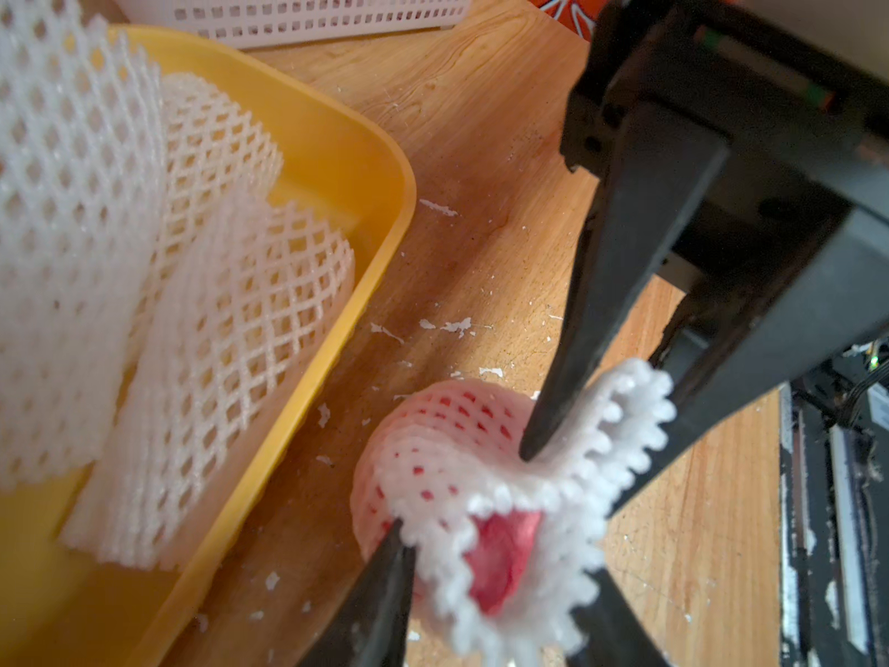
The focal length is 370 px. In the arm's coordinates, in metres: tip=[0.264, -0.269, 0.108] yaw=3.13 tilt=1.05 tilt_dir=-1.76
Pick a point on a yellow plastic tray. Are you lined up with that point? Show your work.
Yellow plastic tray: at (39, 623)
Where the gripper would land, going straight down: (485, 533)
Offset right in the image ≈ -0.128 m
Offset up in the image ≈ -0.020 m
Image right, in the arm's axes = (cos(yaw), sin(yaw)) = (cos(3.13), sin(3.13)) = (-1.000, 0.012)
Image up, in the arm's axes = (-sin(yaw), cos(yaw)) = (-0.012, -1.000)
Move = offset right × image right + offset up × image up = -0.128 × (-1.000, 0.012) + (-0.020) × (-0.012, -1.000) = (0.128, 0.018) m
Goal = tip + move = (0.264, -0.269) + (0.128, 0.018) = (0.392, -0.251) m
Distance to move = √(0.128² + 0.018²) = 0.129 m
Lined up (within 0.02 m)? 0.129 ≥ 0.02, so no
